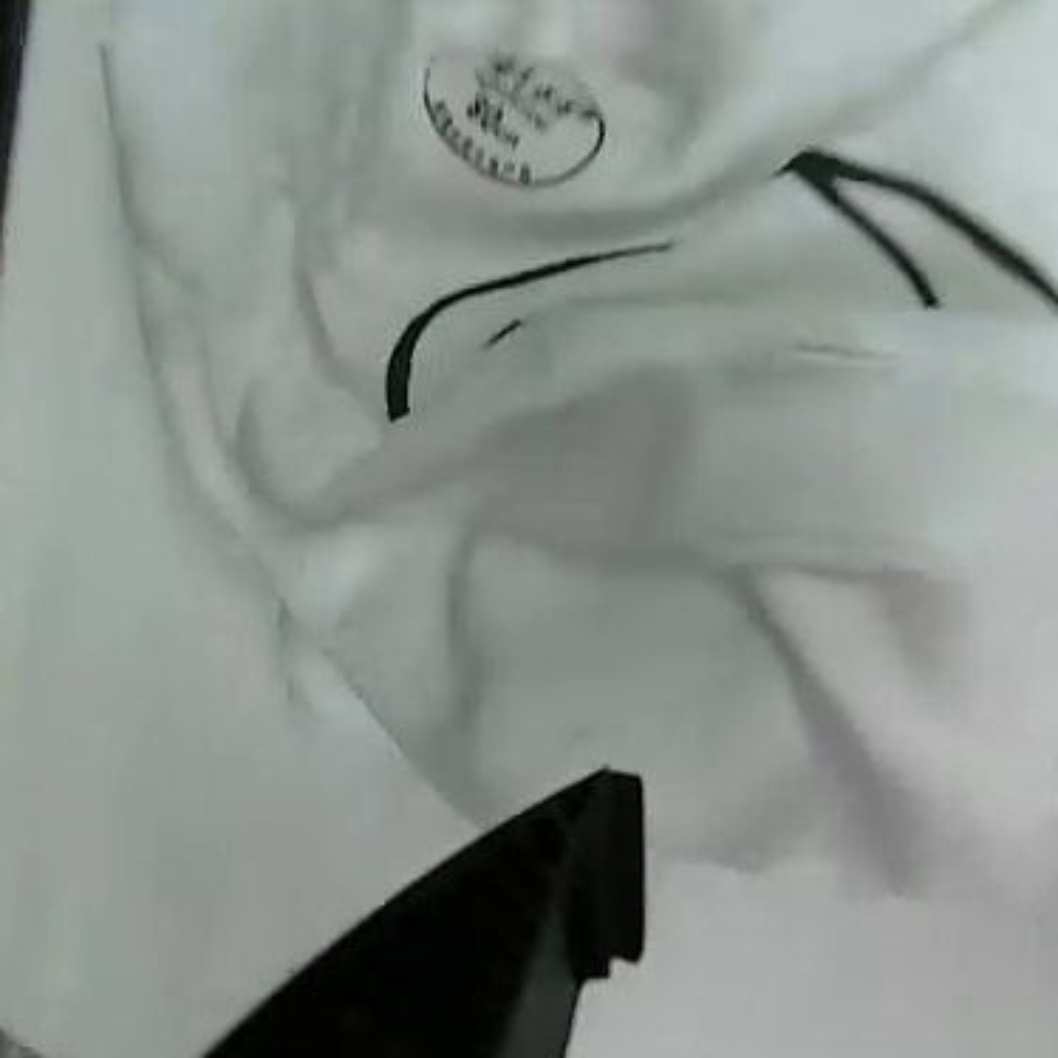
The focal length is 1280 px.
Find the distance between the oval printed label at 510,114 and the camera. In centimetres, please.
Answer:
18.7
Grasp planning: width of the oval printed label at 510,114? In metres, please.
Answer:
0.018
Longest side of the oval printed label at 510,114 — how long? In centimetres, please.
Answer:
2.8
